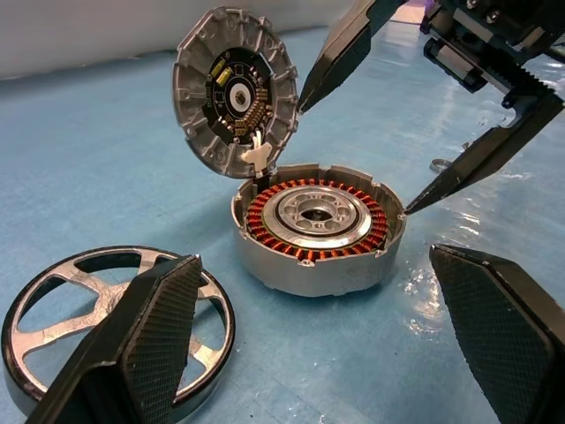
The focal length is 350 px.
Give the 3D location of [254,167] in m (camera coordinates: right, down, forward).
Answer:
(-0.016, -0.032, 0.213)

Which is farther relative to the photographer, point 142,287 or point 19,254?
point 19,254

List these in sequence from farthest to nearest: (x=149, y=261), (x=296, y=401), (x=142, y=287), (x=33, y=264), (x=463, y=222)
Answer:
1. (x=463, y=222)
2. (x=33, y=264)
3. (x=149, y=261)
4. (x=296, y=401)
5. (x=142, y=287)

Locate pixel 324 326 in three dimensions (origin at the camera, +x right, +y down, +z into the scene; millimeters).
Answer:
(21, 53, 172)

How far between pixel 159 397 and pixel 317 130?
304 millimetres

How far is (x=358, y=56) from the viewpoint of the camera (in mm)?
181

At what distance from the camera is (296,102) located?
22.8 cm

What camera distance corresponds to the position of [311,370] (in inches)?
6.07

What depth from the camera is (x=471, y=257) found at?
85mm

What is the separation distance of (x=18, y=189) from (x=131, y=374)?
256 millimetres

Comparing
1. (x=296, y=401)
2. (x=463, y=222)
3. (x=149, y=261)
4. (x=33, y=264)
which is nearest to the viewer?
(x=296, y=401)

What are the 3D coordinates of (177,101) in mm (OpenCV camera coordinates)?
(-51, -57, 167)

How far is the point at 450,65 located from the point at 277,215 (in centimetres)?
12.1

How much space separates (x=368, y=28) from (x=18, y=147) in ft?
0.993

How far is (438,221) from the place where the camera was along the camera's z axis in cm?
23.9

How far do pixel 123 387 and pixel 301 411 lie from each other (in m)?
0.099

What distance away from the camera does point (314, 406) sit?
14.2 centimetres

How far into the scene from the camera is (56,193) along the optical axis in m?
0.249

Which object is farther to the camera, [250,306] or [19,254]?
[19,254]

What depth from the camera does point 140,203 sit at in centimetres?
24.4

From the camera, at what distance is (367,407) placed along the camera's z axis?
14.2 cm

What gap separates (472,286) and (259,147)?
15.5 centimetres
